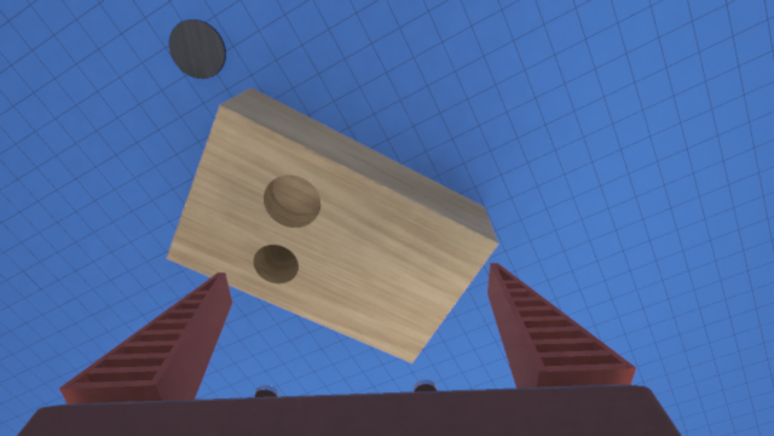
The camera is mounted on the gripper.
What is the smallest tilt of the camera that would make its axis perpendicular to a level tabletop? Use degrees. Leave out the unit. 26
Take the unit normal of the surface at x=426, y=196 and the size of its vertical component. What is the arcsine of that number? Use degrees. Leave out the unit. 0
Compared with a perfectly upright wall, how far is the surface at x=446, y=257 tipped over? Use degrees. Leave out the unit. 90
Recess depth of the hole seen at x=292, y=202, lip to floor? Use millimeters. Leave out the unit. 13
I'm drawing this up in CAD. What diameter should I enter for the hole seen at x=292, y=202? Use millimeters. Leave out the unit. 22
